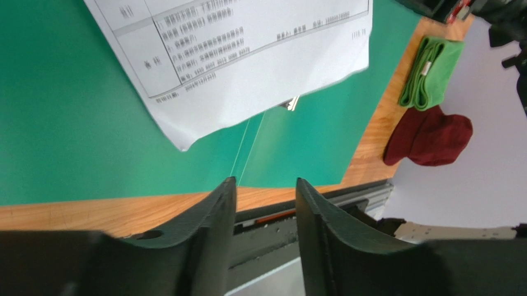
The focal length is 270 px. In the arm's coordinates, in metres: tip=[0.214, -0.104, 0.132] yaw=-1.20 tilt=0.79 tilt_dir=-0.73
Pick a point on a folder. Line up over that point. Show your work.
Folder: pixel (61, 123)
Going straight down, the gripper lands at: (169, 115)
Error right in the image ≈ -0.073 m
Error up in the image ≈ 0.014 m (measured parallel to the ground, though from here the point appears below the landing spot)
Image right, in the arm's axes = (cos(yaw), sin(yaw)) = (cos(-1.20), sin(-1.20)) = (0.362, -0.932)
Image up, in the arm's axes = (-sin(yaw), cos(yaw)) = (0.932, 0.362)
Move = error right × image right + error up × image up = -0.073 × (0.362, -0.932) + 0.014 × (0.932, 0.362) = (-0.013, 0.073) m
Target = tip + move = (0.214, -0.104) + (-0.013, 0.073) = (0.201, -0.031) m
Distance to move = √((-0.013)² + 0.073²) = 0.074 m
Lined up before moving (within 0.02 m)? 0.074 ≥ 0.02, so no
